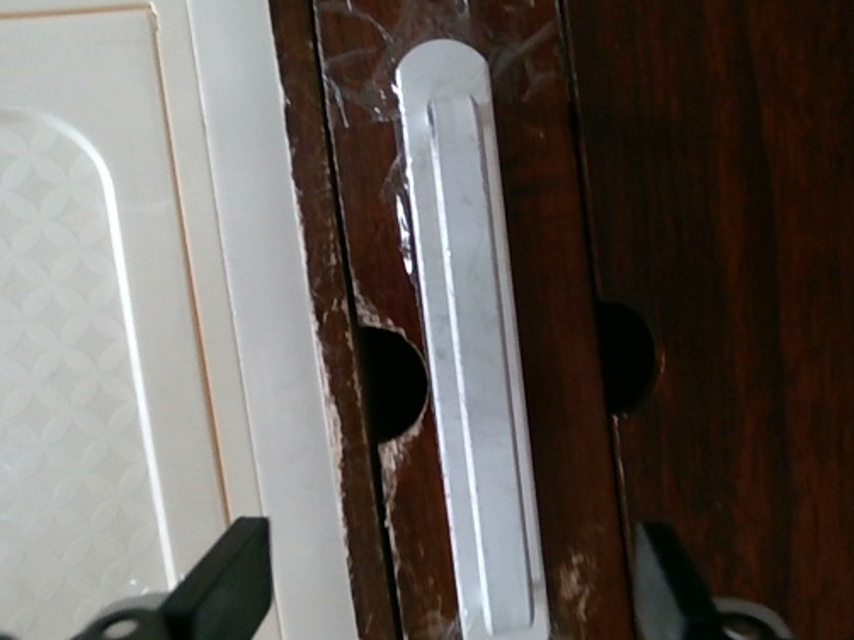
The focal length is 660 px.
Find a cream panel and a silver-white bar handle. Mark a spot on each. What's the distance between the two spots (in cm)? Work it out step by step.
Cream panel: pixel (85, 297), depth ≈ 22.5 cm
Silver-white bar handle: pixel (472, 382), depth ≈ 20.9 cm
Offset in the image plane ≈ 13.6 cm
Depth offset = 22.5 − 20.9 = 1.6 cm
Straight-line distance = √(offset in the image plane² + depth offset²) = √(13.6² + 1.6²) = 13.7 cm
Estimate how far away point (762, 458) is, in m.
0.23
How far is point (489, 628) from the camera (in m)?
0.22
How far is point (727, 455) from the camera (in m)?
0.23
